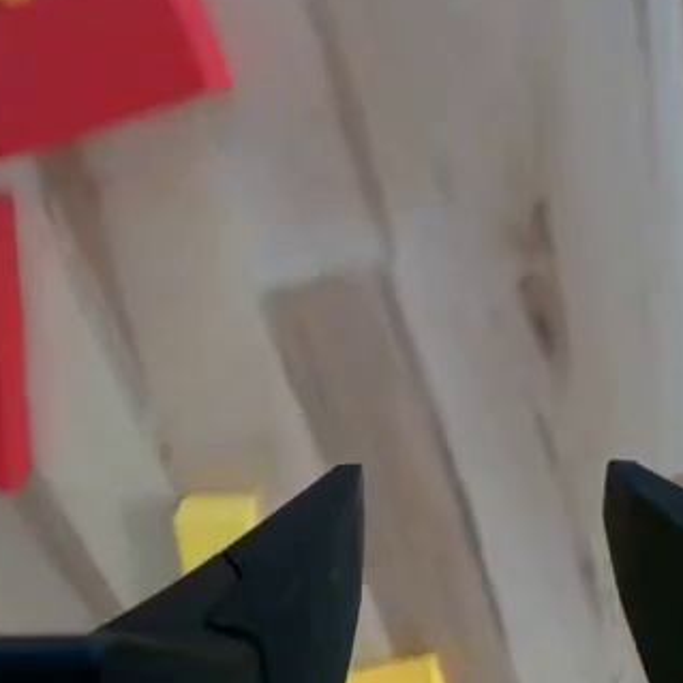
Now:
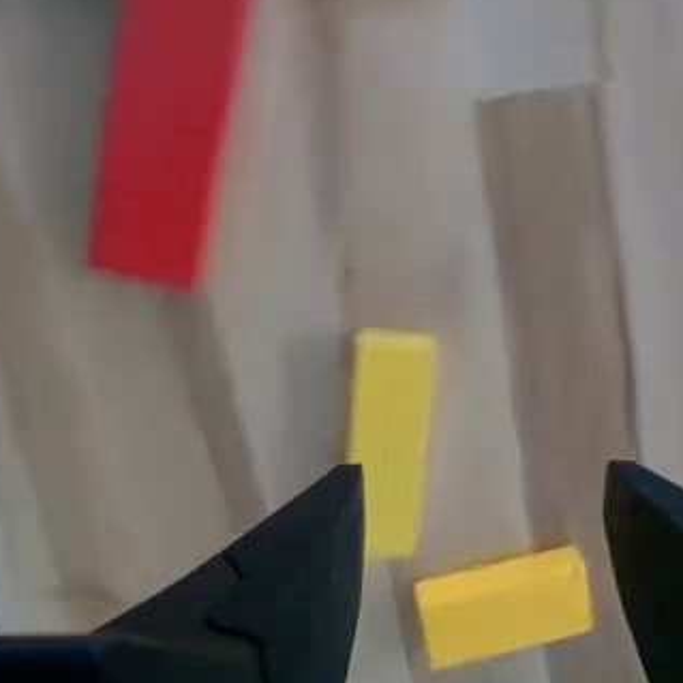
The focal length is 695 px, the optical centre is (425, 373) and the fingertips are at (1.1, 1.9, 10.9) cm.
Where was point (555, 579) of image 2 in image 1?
out of view
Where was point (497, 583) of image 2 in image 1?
out of view
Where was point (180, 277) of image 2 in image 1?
[2, 480]
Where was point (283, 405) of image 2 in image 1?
[134, 558]
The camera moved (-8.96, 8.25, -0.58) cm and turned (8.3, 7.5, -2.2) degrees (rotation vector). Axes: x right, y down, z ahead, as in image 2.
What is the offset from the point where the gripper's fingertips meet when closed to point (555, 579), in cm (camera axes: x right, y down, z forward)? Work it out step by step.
Same point in image 1: out of view, so can't triangulate
Estimated depth ≈ 24.5 cm
Right of the camera = (x - centre x) · depth / focal length = (555 - 425) · 24.5 / 695 = 4.6 cm
Down from the camera = (y - centre y) · depth / focal length = (579 - 373) · 24.5 / 695 = 7.3 cm
From the fingertips = (right, down, depth) - fingertips = (4.6, 7.3, 24.5) - (1.1, 1.9, 10.9) = (3.5, 5.4, 13.6) cm
Would the fingertips close on that exact spot? no
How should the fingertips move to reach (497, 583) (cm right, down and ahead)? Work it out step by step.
Same point in image 1: out of view, so can't triangulate
Estimated depth ≈ 24.4 cm
Right of the camera = (x - centre x) · depth / focal length = (497 - 425) · 24.4 / 695 = 2.5 cm
Down from the camera = (y - centre y) · depth / focal length = (583 - 373) · 24.4 / 695 = 7.4 cm
From the fingertips = (right, down, depth) - fingertips = (2.5, 7.4, 24.4) - (1.1, 1.9, 10.9) = (1.4, 5.5, 13.5) cm
Would the fingertips close on that exact spot? no
